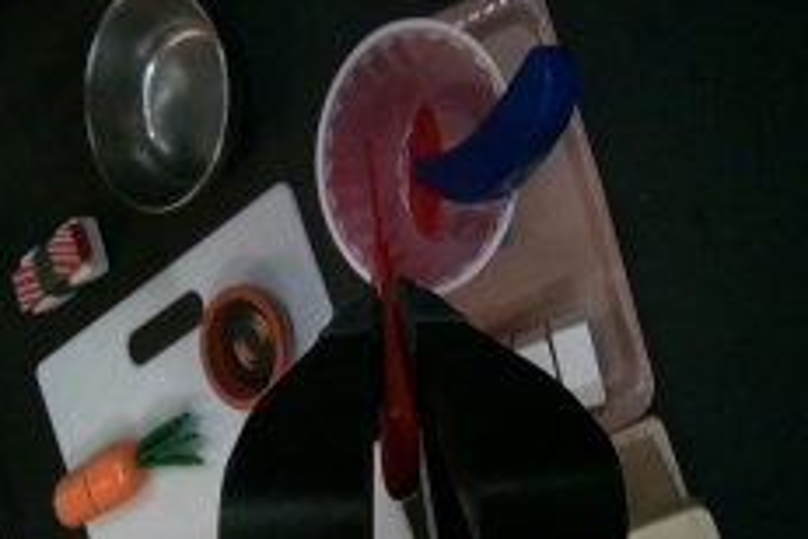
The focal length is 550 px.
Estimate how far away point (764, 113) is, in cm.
31.7
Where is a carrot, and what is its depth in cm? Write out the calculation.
Pixel: (117, 474)
Edges: (56, 506), (195, 432)
Size in pixels = √((195 − 56)² + (506 − 432)²) = 157 px
True size ≈ 12.0 cm
Distance = focal length × true size ÷ size in pixels = 550 × 12.0 ÷ 157 = 42.0 cm
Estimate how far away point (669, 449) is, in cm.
33.1
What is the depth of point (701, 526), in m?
0.245
